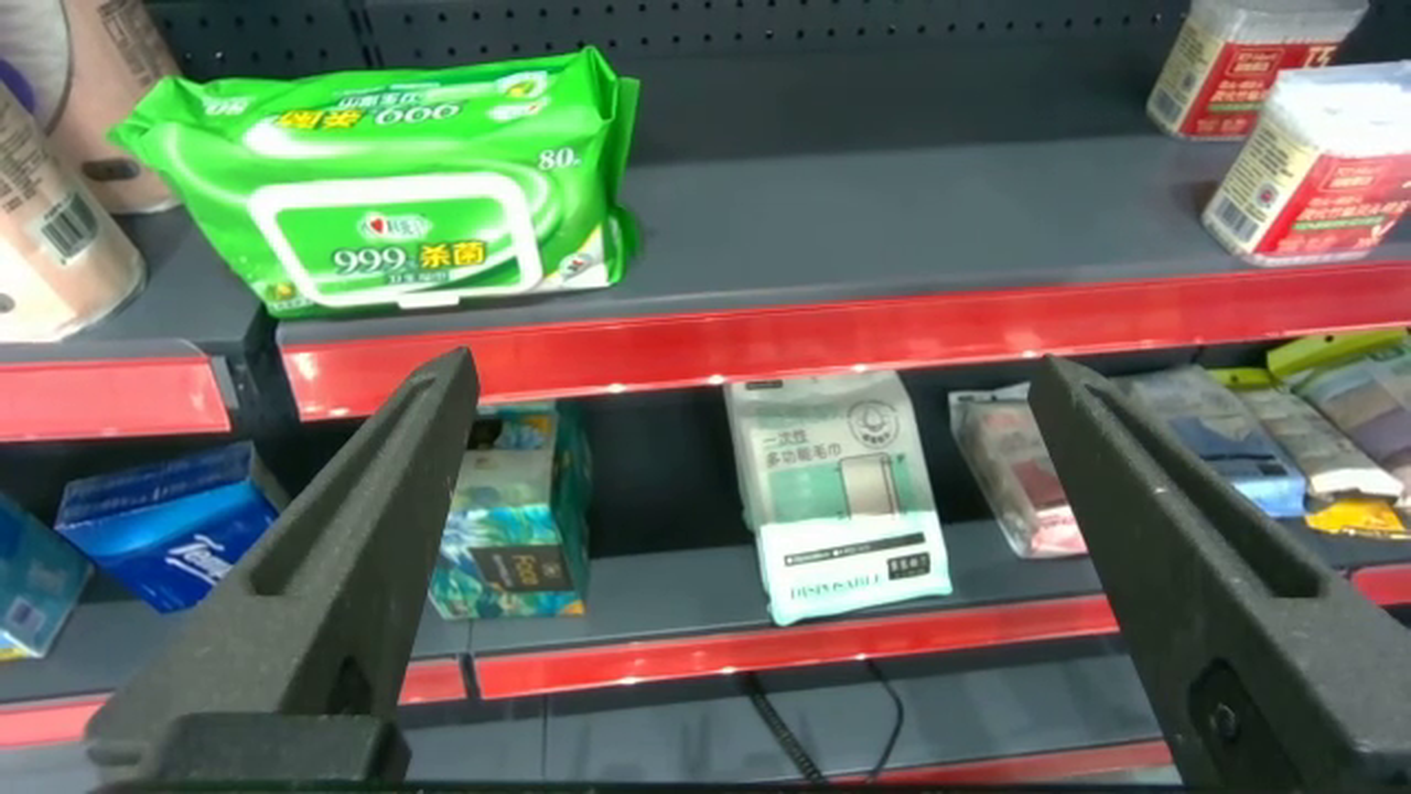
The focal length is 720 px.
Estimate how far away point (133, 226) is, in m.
0.42
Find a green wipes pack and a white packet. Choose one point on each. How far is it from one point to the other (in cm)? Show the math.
Green wipes pack: pixel (397, 164), depth ≈ 30.1 cm
White packet: pixel (838, 497), depth ≈ 68.6 cm
Offset across the image ≈ 32.0 cm
Depth offset = 68.6 − 30.1 = 38.5 cm
Total distance = √(offset across the image² + depth offset²) = √(32.0² + 38.5²) = 50.1 cm
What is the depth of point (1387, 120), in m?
0.34
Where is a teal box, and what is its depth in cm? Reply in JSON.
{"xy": [512, 519], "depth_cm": 56.5}
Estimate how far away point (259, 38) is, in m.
0.53
